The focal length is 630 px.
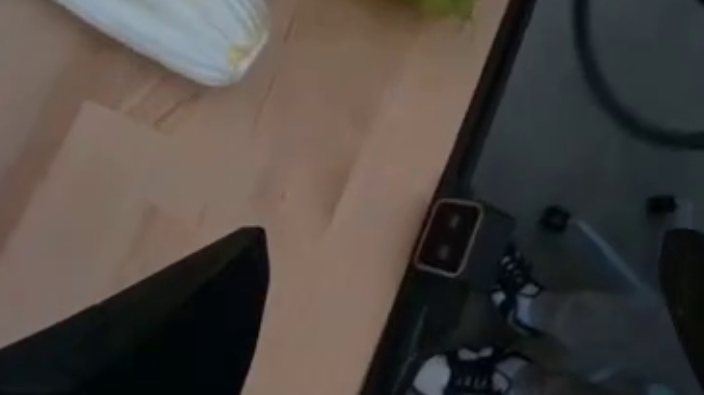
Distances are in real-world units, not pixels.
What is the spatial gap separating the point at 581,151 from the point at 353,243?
140.4cm

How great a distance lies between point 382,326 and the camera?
381mm

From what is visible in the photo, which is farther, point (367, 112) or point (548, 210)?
point (548, 210)

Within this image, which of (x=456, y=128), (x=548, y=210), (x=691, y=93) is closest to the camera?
(x=456, y=128)

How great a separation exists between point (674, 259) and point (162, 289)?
0.079 meters

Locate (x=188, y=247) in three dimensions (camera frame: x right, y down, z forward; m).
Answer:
(-0.082, 0.025, 0.330)

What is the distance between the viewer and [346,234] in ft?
1.208

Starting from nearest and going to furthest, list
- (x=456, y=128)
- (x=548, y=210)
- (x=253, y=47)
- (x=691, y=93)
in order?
(x=253, y=47), (x=456, y=128), (x=548, y=210), (x=691, y=93)

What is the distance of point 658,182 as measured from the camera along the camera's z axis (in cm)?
175.6

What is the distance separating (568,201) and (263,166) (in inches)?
55.43

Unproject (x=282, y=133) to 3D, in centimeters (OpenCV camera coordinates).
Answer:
(-3.8, -3.5, 34.8)

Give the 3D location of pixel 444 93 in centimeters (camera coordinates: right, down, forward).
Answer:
(6.0, -6.7, 39.4)

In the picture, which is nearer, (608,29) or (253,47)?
(253,47)

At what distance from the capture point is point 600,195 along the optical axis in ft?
5.437

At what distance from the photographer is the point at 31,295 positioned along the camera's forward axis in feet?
0.990

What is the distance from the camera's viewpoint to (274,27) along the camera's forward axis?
0.344m

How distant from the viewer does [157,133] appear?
12.63 inches

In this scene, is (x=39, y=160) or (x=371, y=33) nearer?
(x=39, y=160)

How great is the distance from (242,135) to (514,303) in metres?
1.280

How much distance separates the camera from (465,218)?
0.353m

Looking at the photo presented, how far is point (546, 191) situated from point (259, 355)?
1.348 meters

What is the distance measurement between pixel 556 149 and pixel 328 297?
1.346 meters

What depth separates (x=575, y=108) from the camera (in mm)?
1607
